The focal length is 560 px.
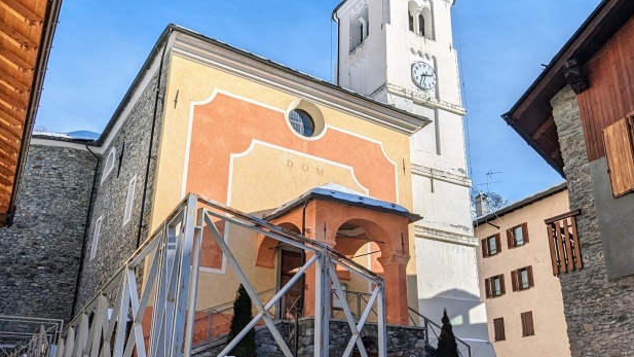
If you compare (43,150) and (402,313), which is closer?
(402,313)

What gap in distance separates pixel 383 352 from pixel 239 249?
10.6m

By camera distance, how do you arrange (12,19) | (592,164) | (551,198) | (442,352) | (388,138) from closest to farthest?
(12,19) → (592,164) → (442,352) → (388,138) → (551,198)

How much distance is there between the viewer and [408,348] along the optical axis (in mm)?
12343

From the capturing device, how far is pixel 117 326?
368cm

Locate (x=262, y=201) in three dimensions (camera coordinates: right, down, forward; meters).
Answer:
(-1.43, 0.64, 15.65)

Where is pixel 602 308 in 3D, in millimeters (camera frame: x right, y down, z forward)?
(4962, 2246, 9280)

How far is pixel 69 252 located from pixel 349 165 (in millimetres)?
10124

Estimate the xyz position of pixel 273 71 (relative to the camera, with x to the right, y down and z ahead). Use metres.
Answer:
(-1.21, -3.15, 17.08)

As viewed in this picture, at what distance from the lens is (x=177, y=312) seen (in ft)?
9.59

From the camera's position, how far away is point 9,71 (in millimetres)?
9434

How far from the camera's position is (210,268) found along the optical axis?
44.5ft

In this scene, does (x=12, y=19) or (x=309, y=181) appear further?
(x=309, y=181)

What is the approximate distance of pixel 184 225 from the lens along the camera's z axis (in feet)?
9.94

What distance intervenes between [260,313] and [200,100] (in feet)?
42.2

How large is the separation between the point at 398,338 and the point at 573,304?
396 centimetres

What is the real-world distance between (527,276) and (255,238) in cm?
1577

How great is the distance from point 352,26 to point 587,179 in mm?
22831

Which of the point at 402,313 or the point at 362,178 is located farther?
the point at 362,178

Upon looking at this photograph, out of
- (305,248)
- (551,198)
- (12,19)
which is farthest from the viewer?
(551,198)

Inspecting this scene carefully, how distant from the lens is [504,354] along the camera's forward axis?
2546cm

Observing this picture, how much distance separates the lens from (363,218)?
43.6 ft

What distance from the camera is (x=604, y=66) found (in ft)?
33.7
